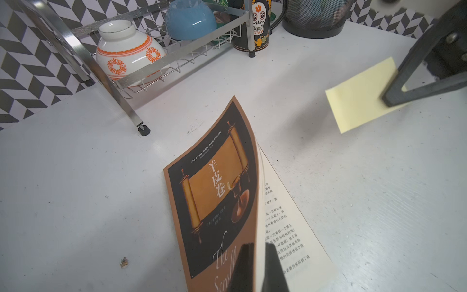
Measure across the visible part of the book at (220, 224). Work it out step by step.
Real size: about 15.2 cm
Edge pixels: (179, 249), (284, 187)
Size in the image = sqrt((284 - 179)^2 + (249 - 187)^2) = 122 px
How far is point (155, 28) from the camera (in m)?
0.426
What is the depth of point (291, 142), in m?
0.271
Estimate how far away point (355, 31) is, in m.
0.471
